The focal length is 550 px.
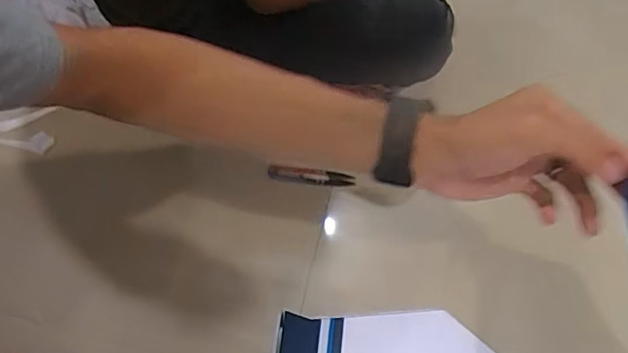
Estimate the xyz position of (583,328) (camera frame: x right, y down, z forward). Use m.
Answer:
(0.314, 0.176, 0.641)

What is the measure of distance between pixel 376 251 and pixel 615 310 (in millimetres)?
285

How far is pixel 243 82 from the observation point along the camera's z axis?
40.0 cm

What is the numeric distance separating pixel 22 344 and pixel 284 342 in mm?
289

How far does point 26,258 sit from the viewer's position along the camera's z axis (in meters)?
0.671

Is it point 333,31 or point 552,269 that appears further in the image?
point 333,31

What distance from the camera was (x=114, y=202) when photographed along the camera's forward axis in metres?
0.733

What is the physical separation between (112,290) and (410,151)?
43.8cm

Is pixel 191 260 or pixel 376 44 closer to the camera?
pixel 191 260

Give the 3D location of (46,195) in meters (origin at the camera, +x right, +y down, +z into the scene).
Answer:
(-0.354, 0.025, 0.729)

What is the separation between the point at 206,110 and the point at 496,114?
20.1cm

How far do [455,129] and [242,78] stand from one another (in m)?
0.156

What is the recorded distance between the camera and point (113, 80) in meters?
0.398

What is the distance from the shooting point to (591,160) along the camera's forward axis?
0.336m

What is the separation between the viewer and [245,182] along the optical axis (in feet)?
2.480

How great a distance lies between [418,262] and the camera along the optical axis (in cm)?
71.6

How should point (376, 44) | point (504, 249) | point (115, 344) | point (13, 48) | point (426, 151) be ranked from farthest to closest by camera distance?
1. point (376, 44)
2. point (504, 249)
3. point (115, 344)
4. point (426, 151)
5. point (13, 48)

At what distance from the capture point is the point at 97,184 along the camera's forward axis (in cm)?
74.7

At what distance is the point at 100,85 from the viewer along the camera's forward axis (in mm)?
397

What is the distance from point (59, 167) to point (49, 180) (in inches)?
0.97

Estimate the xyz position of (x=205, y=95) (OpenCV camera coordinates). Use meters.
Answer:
(-0.079, -0.059, 0.401)

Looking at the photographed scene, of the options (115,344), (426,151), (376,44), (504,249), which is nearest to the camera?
(426,151)
